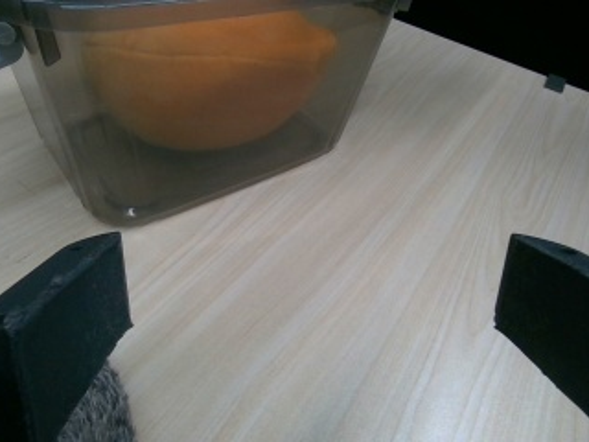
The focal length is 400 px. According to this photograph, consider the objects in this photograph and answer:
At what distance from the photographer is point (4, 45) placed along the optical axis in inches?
5.68

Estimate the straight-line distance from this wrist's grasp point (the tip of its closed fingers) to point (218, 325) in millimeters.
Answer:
103

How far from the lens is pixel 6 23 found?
0.14 m

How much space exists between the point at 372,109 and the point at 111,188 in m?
0.25

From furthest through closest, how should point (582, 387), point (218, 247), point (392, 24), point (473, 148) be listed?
point (392, 24) > point (473, 148) > point (218, 247) > point (582, 387)

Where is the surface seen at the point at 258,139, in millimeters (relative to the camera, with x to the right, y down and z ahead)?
(-22, -50, 244)

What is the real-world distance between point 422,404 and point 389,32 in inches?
18.89

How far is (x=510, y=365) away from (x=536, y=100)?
35.0 centimetres

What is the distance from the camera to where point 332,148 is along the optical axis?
31.0cm

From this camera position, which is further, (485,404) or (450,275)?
(450,275)

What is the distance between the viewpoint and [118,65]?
15.7cm

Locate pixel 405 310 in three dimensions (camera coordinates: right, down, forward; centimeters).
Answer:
(6.1, 4.9, 22.4)

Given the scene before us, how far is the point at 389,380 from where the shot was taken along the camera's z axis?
0.19 meters

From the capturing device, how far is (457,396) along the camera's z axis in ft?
0.64

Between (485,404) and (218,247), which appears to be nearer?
(485,404)

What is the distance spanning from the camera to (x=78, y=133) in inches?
6.93

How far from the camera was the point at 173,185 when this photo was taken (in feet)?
0.74

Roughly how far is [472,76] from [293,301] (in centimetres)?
38.8

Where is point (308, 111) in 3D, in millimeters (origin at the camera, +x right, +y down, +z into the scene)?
(9, -70, 257)

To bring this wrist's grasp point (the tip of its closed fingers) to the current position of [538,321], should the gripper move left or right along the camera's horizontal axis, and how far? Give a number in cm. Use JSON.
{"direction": "right", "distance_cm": 4.4}

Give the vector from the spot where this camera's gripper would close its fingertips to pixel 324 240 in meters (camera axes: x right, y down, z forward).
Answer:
(0.014, 0.005, 0.136)

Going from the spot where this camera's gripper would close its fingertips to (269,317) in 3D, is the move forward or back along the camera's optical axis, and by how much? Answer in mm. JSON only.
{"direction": "forward", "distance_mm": 92}

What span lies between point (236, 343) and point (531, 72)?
20.02 inches

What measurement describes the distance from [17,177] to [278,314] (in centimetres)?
18.5

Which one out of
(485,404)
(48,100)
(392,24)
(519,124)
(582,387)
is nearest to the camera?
(582,387)

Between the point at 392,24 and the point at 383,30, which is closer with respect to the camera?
the point at 383,30

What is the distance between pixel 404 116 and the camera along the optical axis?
37.5 cm
